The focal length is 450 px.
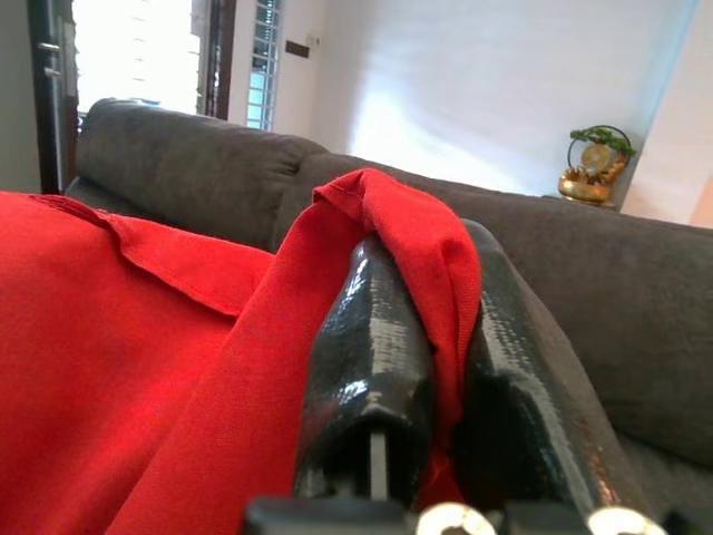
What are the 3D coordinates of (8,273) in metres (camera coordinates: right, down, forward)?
(-0.085, 0.004, 0.110)

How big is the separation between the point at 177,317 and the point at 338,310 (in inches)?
3.31

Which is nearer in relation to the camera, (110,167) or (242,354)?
(242,354)

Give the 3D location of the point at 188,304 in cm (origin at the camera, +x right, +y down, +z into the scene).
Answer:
(-4.9, 1.4, 13.2)

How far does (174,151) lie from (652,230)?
0.77m

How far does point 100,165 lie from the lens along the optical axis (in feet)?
3.09

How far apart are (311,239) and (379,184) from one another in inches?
0.85

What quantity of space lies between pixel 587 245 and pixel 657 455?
0.21 m

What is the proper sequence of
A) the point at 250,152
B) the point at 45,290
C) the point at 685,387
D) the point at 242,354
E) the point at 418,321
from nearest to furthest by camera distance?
the point at 418,321 < the point at 242,354 < the point at 45,290 < the point at 685,387 < the point at 250,152

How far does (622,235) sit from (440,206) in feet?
1.52

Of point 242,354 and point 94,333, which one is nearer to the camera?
point 242,354

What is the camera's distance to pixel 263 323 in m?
0.09

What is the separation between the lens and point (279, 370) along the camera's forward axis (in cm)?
8.3

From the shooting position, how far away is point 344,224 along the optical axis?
0.317 feet

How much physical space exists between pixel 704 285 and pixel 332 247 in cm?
46.0

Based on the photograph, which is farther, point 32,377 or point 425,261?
point 32,377

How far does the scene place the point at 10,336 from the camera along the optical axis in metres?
0.10

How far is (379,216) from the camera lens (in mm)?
73

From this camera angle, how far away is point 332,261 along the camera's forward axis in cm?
9.7

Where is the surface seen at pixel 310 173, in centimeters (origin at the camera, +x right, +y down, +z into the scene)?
(-7.3, -13.8, 72.6)

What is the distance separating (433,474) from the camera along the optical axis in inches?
2.40

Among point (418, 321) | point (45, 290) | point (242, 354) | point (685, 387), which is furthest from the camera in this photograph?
point (685, 387)

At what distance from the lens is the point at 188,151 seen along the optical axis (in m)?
0.82
